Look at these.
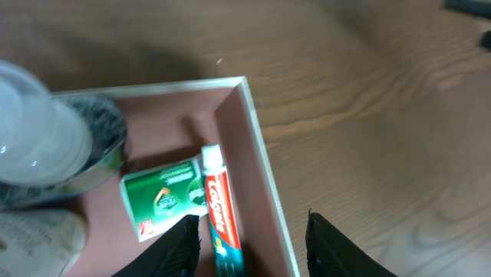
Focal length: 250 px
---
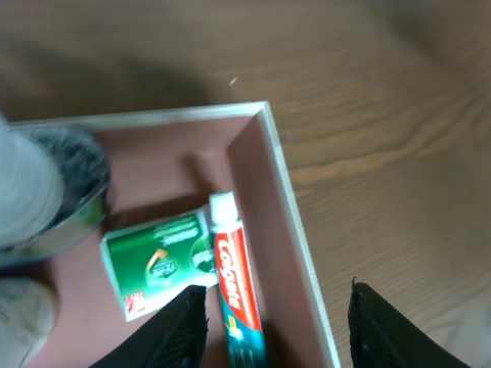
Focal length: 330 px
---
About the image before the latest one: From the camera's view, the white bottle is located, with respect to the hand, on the left.
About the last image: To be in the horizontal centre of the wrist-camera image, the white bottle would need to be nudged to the right.
